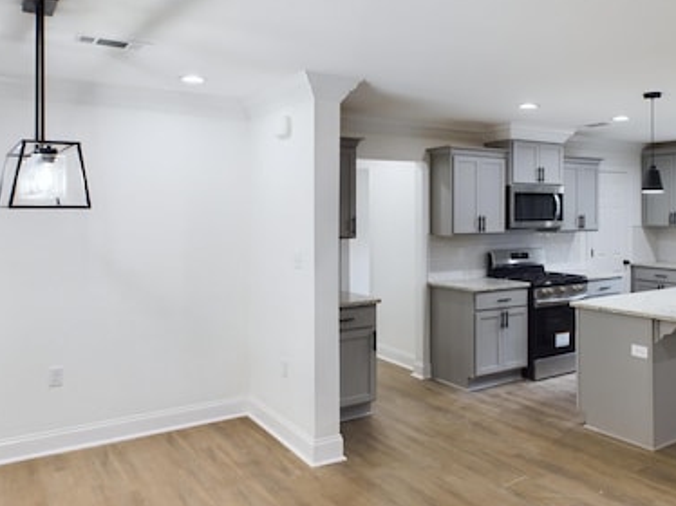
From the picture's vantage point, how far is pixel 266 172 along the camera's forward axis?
15.0ft

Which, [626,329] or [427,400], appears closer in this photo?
[626,329]

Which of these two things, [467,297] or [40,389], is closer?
[40,389]

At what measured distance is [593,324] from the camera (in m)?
4.30

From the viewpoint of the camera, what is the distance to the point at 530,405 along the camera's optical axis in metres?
4.93

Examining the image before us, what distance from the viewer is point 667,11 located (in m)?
2.46

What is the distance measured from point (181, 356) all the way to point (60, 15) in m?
2.64

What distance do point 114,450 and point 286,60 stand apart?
280 cm

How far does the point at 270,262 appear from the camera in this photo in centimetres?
456

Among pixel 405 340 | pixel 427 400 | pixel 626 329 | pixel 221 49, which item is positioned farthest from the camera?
pixel 405 340

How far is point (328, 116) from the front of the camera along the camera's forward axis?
3.84m

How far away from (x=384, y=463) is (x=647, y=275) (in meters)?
4.74

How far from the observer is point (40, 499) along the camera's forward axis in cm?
371

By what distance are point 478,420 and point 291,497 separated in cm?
171

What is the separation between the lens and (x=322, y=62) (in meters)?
3.46

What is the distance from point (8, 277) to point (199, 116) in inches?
64.5

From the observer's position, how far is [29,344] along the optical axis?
4.32m

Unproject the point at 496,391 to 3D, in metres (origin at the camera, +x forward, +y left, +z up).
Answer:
(5.35, -1.39, -1.20)

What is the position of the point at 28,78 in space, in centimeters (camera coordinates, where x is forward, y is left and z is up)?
(412, 194, 111)

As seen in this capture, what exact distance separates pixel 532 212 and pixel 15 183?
15.5 feet

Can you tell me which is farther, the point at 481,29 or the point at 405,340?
the point at 405,340

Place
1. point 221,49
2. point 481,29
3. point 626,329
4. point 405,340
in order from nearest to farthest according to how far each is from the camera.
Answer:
1. point 481,29
2. point 221,49
3. point 626,329
4. point 405,340

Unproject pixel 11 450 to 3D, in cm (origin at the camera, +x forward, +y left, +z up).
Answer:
(428, 204, -124)
